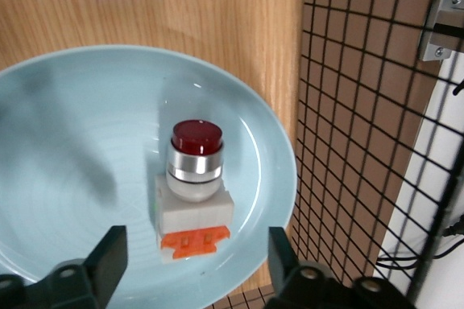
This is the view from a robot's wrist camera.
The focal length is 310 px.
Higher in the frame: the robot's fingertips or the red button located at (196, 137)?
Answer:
The red button located at (196, 137)
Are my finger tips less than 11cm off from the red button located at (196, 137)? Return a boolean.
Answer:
True
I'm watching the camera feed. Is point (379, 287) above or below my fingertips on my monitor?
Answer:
Below
